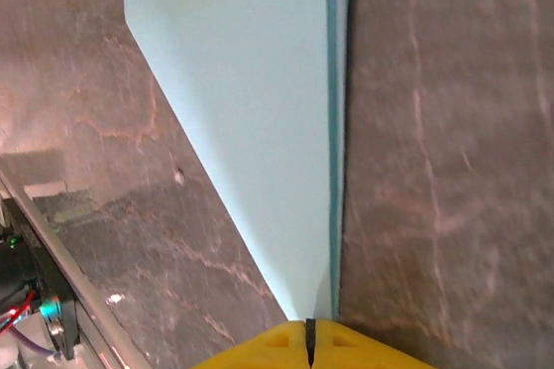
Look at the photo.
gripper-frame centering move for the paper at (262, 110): left: 13 millimetres; up: 50 millimetres
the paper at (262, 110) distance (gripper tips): 57 millimetres
